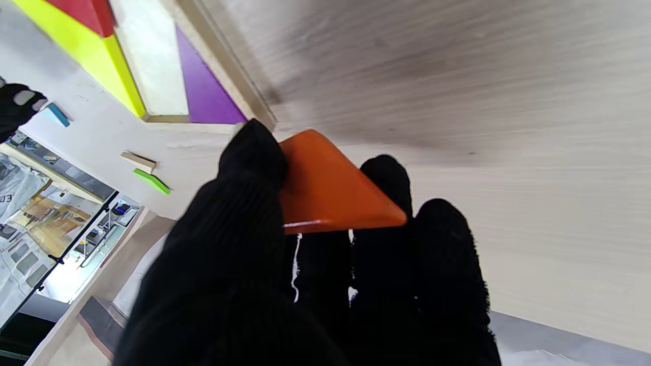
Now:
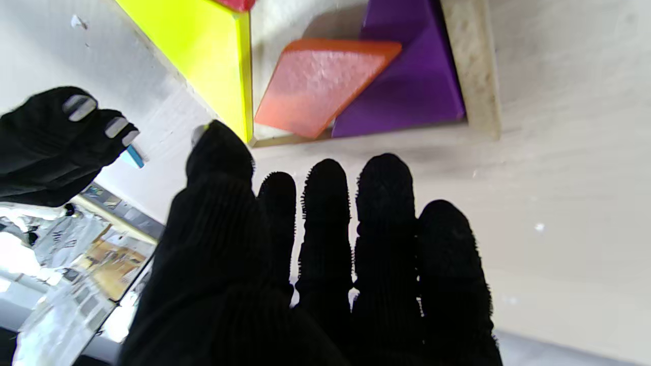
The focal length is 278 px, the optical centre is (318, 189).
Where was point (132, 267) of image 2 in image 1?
[76, 225]
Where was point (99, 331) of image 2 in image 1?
[39, 287]
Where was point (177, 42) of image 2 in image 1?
[68, 42]
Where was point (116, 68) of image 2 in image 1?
[30, 44]
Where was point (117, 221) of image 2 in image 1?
[58, 177]
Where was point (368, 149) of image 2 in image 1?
[218, 132]
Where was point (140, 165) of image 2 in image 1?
[66, 124]
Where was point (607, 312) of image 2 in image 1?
hidden
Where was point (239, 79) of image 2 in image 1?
[117, 74]
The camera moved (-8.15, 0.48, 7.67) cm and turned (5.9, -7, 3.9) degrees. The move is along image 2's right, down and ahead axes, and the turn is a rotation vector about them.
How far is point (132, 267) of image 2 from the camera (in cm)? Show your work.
Match in image 1: (76, 225)
Lens distortion: small
With the camera's turn undone = (76, 225) rotated by (-5.9, 7, -3.9) degrees = (130, 264)
Disparity in y = 264 − 267 = -3 px, too small to triangulate
Depth ≈ 196.5 cm
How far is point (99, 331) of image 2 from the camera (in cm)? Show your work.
Match in image 1: (39, 287)
Lens distortion: small
With the camera's turn undone = (39, 287) rotated by (-5.9, 7, -3.9) degrees = (98, 325)
Disparity in y = 325 − 331 = -6 px, too small to triangulate
Depth ≈ 158.8 cm
